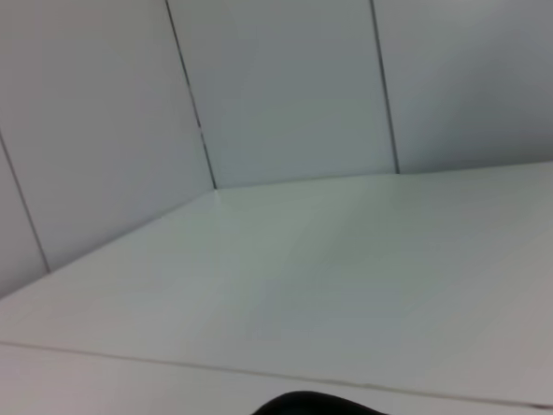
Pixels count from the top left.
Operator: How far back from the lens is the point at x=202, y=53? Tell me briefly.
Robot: From where the picture was taken, the point at x=202, y=53 is about 1075mm away.
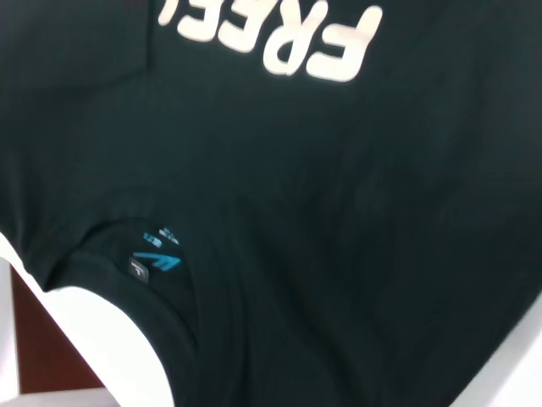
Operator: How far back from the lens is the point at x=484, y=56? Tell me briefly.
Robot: From where the picture was taken, the point at x=484, y=56 is about 269mm away.
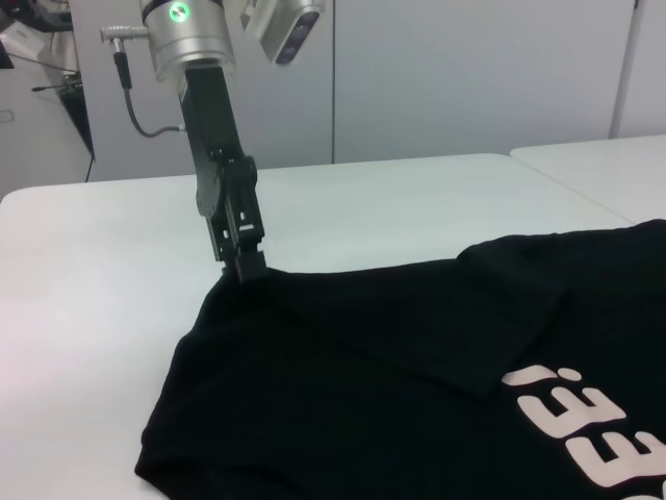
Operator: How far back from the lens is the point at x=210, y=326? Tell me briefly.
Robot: From where the picture was taken, the point at x=210, y=326 is about 433mm away.
